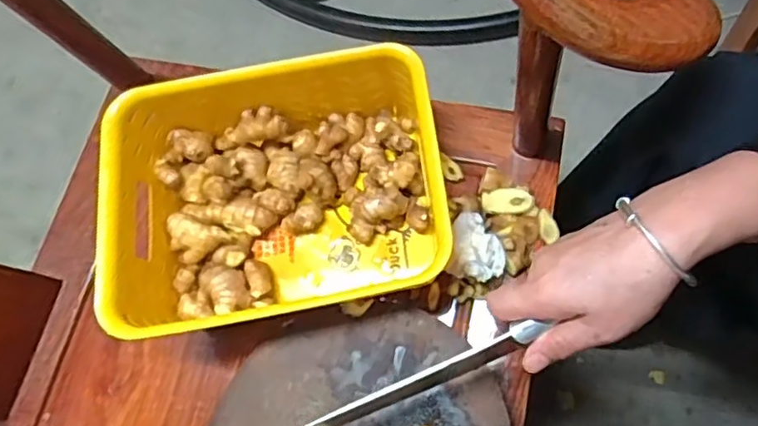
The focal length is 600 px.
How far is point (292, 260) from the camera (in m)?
0.450
